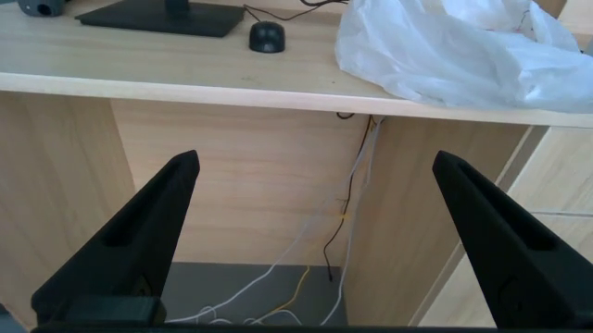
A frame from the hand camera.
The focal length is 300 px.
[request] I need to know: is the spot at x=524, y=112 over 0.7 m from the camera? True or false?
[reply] False
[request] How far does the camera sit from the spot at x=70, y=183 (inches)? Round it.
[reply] Approximately 26 in
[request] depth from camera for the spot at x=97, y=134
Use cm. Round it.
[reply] Approximately 74 cm
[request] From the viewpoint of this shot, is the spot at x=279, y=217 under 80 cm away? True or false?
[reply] False
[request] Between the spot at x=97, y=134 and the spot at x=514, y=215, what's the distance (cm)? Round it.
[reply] Approximately 85 cm
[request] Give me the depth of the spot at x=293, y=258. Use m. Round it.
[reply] Approximately 1.14 m
